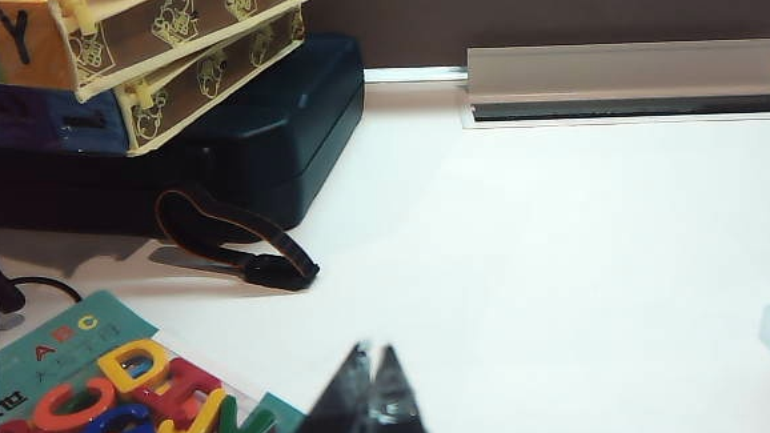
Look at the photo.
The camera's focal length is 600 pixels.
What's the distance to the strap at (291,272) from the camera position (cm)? 40.4 cm
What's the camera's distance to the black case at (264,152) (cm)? 42.6 cm
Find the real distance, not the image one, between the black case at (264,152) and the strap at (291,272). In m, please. 0.086 m
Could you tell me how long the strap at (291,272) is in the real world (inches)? 4.7 in
